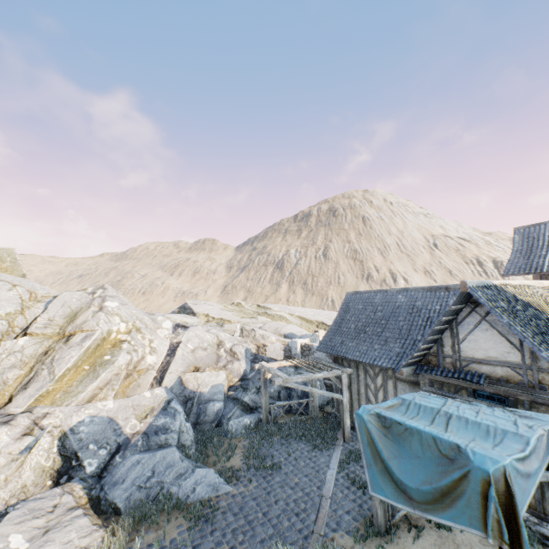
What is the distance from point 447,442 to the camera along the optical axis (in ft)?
18.4

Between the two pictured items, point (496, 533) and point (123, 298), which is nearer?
point (496, 533)

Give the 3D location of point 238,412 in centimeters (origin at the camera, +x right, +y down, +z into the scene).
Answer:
(-186, 720, 1435)

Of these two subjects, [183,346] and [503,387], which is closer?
[503,387]

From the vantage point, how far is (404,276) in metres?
64.6

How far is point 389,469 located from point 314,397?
26.6 feet

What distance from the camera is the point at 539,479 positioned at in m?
5.41

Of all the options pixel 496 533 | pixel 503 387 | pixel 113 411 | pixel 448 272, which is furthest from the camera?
pixel 448 272

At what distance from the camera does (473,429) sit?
6223 millimetres

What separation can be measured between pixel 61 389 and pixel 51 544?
21.6 ft

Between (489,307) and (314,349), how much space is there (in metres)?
12.7

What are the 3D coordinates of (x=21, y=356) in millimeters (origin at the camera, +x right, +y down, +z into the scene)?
(-11691, 3791, 12703)

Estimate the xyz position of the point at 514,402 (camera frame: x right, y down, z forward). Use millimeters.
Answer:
(6425, 3436, 7355)

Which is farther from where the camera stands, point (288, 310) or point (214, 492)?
point (288, 310)

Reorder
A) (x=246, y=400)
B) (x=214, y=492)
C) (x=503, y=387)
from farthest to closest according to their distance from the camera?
1. (x=246, y=400)
2. (x=214, y=492)
3. (x=503, y=387)

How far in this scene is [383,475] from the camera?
21.7 ft

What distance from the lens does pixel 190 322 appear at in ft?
85.8

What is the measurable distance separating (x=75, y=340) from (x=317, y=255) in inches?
2775

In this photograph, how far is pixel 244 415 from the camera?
562 inches

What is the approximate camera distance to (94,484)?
29.8 ft

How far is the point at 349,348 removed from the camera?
1282 cm

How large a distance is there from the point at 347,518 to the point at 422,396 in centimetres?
398

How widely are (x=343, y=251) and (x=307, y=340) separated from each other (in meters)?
60.1
